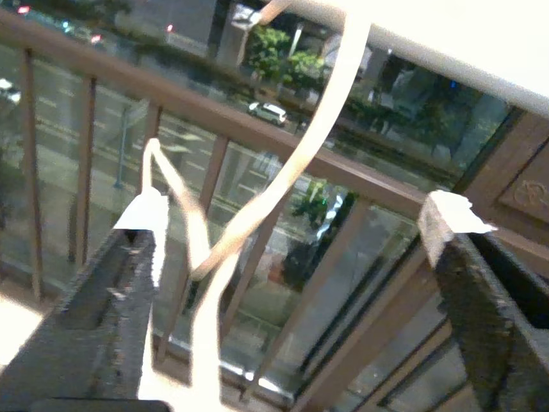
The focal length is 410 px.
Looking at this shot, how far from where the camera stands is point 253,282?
883 mm

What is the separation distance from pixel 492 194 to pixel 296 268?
1.226 feet

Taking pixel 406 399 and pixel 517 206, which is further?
pixel 406 399

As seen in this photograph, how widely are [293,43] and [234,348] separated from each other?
0.746 metres

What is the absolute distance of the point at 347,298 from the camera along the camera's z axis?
2.735ft

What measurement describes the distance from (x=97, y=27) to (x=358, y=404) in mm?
954

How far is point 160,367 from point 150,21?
88.1 centimetres

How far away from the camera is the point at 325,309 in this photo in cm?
86.9

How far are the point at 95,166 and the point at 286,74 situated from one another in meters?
0.437

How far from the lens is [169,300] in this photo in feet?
3.357

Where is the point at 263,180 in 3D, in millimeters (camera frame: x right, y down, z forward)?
(-20, -44, 733)

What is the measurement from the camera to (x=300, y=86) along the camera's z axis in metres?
0.658

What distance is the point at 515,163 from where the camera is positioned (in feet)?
2.009

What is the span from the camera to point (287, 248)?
80.4cm

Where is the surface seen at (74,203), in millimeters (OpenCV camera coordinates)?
(-447, -5, 913)

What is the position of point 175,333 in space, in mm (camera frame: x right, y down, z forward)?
(-265, 340, 1089)

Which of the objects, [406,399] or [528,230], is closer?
[528,230]

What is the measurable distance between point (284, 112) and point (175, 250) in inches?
16.30

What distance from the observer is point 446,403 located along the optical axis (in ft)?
2.960

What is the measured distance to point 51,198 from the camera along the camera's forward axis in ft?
3.038
